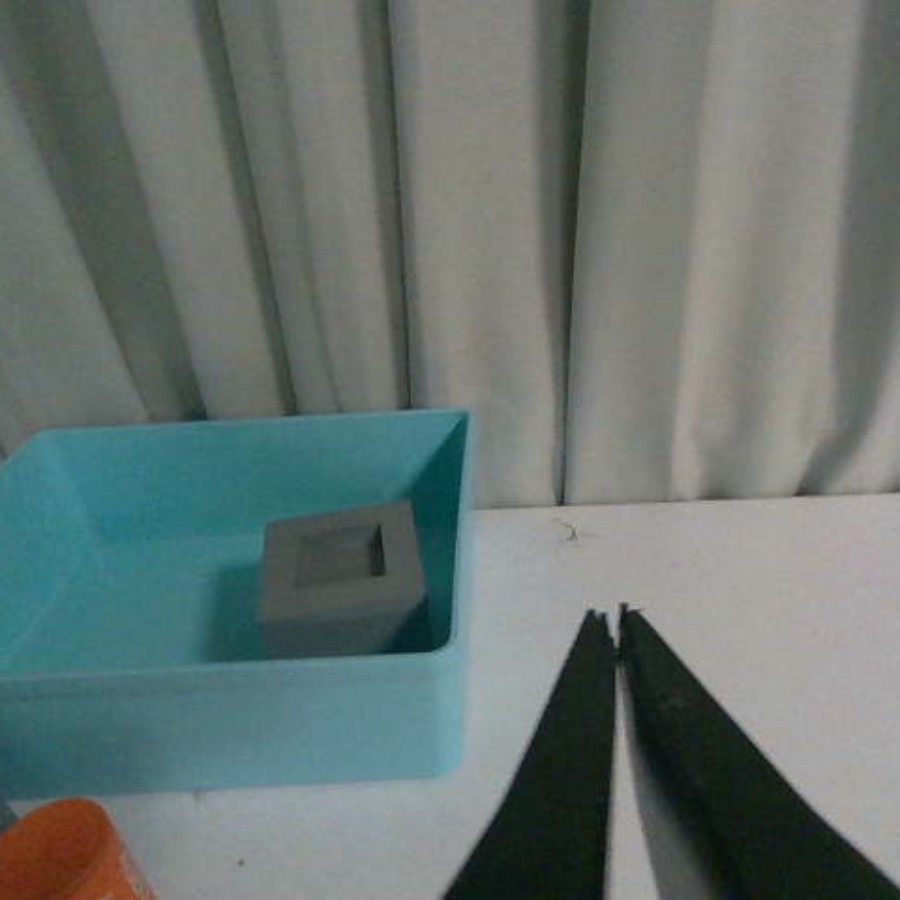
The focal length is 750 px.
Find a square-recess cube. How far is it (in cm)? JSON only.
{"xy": [344, 580], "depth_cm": 42.4}
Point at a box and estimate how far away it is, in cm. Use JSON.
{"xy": [102, 608], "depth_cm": 52.7}
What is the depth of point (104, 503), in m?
0.568
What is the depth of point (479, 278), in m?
0.490
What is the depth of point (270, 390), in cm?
54.5
